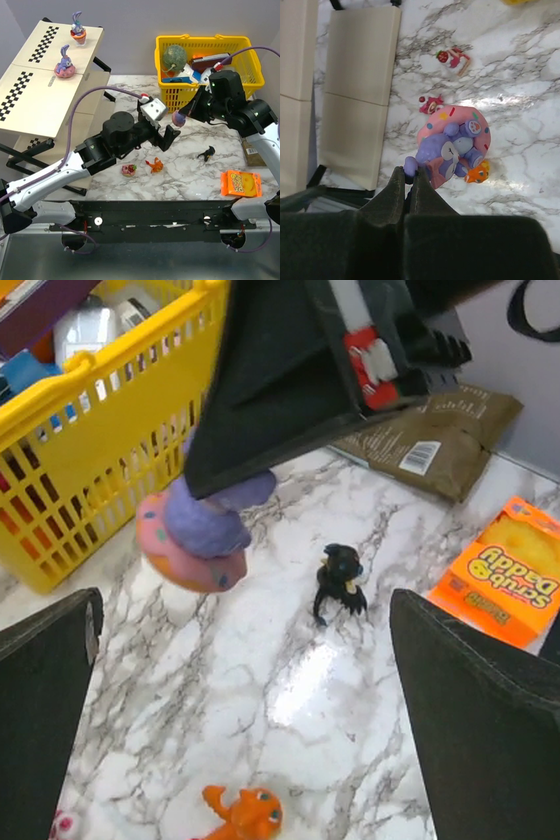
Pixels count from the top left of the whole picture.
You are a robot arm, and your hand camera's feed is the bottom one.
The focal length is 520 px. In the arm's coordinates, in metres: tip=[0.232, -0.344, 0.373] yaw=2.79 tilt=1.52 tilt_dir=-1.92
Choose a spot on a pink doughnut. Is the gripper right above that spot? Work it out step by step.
Pink doughnut: at (161, 544)
Where the gripper would land: (253, 801)
Offset right in the image ~ -0.039 m
Offset up in the image ~ 0.060 m
Image right, in the arm's axes = (cos(yaw), sin(yaw)) = (cos(2.79), sin(2.79)) = (-0.939, 0.344)
Image up, in the arm's axes = (-sin(yaw), cos(yaw)) = (-0.344, -0.939)
Move = offset right * image right + offset up * image up = -0.039 * (-0.939, 0.344) + 0.060 * (-0.344, -0.939) = (0.016, -0.070) m
Target = tip + move = (0.232, -0.344) + (0.016, -0.070) = (0.248, -0.414) m
Length of the move = sqrt(0.016**2 + (-0.070)**2) = 0.072 m
Lined up (within 0.02 m)? 0.072 >= 0.02, so no
